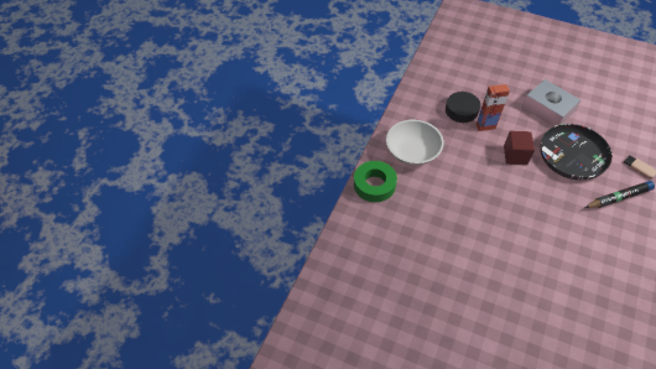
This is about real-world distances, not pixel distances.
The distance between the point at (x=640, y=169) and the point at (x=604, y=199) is 0.096 metres.
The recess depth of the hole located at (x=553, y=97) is 0.017 metres.
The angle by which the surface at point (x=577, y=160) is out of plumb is 90 deg.
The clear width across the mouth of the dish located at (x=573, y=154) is 0.104 metres.
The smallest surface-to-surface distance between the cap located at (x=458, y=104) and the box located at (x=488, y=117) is 0.009 metres.
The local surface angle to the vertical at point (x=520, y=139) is 90 deg.
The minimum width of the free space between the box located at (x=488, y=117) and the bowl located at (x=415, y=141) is 0.073 metres.
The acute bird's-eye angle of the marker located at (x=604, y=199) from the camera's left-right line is 20 deg.
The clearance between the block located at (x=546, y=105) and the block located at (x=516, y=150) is 0.069 metres.
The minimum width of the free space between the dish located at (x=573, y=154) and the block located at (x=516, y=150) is 0.019 metres.
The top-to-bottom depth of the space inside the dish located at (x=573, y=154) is 0.014 metres.
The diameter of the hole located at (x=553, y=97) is 0.026 metres.
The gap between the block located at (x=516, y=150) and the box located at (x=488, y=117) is 0.036 metres.
